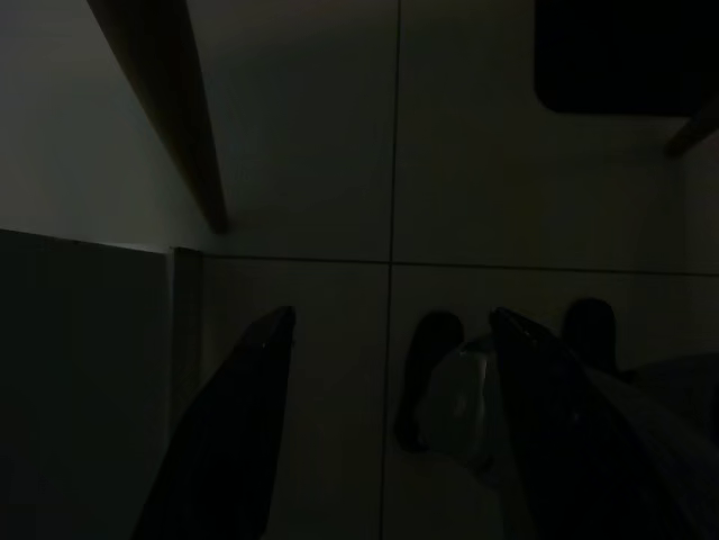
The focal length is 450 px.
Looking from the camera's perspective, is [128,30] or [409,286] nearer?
[128,30]

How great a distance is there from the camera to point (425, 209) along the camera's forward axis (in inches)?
23.73

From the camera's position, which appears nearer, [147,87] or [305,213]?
[147,87]

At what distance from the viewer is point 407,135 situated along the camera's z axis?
0.606m

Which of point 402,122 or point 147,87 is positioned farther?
point 402,122

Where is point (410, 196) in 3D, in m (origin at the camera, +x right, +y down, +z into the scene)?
(0.068, -0.100, 0.603)

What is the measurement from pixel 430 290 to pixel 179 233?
1.118 ft

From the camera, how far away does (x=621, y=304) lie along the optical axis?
0.599m

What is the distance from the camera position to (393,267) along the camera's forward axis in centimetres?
59.9

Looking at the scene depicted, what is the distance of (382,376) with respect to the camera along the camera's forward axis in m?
0.595

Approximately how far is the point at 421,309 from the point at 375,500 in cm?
25.9

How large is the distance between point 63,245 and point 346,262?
340 millimetres

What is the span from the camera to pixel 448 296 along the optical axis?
599mm

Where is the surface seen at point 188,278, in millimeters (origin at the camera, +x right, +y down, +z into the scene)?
(-209, 9, 545)

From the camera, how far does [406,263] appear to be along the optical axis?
1.969 feet

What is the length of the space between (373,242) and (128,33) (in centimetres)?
40.9

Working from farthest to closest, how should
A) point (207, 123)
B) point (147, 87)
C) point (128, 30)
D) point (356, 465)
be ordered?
point (356, 465)
point (207, 123)
point (147, 87)
point (128, 30)

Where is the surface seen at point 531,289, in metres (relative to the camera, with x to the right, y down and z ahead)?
(0.230, 0.025, 0.599)

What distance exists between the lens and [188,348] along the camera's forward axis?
0.551 m

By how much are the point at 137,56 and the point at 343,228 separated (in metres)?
0.378

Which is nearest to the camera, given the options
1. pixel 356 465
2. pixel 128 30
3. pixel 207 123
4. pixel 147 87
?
pixel 128 30

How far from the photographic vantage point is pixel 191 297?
0.558m

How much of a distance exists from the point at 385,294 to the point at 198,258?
24.8 centimetres
